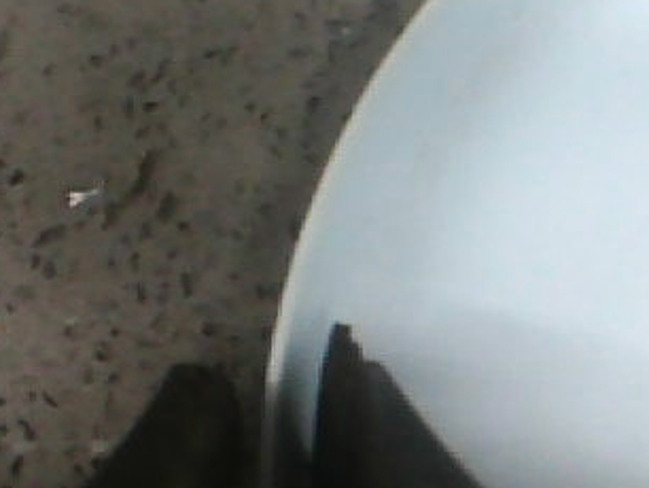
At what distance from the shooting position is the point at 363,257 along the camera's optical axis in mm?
138

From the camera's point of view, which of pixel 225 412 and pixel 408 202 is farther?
pixel 408 202

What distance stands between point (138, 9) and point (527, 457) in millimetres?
80

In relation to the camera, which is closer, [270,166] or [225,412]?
[225,412]

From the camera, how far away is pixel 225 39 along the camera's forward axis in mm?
143

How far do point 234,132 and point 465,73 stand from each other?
0.107 ft

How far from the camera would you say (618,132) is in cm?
14.7

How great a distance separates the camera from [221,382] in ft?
0.385

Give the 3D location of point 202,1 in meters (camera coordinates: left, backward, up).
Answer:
(0.017, -0.143, 0.034)

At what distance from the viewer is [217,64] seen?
142 millimetres

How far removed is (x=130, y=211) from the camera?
13.7 cm

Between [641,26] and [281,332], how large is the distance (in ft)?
0.221

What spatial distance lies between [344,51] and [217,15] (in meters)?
0.018

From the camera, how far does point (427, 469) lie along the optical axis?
97 mm

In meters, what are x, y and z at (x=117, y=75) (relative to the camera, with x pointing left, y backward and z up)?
(0.028, -0.140, 0.023)

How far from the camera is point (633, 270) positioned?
145 millimetres

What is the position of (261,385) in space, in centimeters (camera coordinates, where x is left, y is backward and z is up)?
(0.8, -13.6, -1.8)

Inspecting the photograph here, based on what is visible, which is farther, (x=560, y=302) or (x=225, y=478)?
(x=560, y=302)

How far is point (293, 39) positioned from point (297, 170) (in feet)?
0.062

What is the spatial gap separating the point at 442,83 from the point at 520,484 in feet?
0.176

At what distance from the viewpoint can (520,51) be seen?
14.4cm
